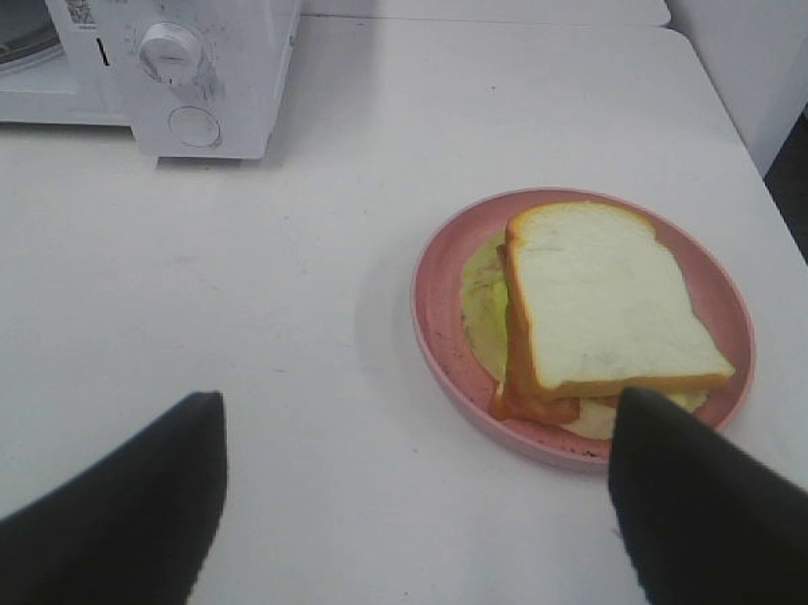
distance from fingertips to the round pink plate at (434,319), in inches?
=> Distance from the claw tips to the round pink plate at (434,319) is estimated at 12 in.
Tell me the sideways distance I'd have to cover to line up with the sandwich at (595,297). Answer in inches.
=> Centering the tool tip on the sandwich at (595,297) calls for a sideways translation of 4 in right.
Forward distance along the tool axis, fingertips to the sandwich at (595,297), in inches?
=> The sandwich at (595,297) lies ahead of the gripper tips, along the gripper axis, by 10 in.
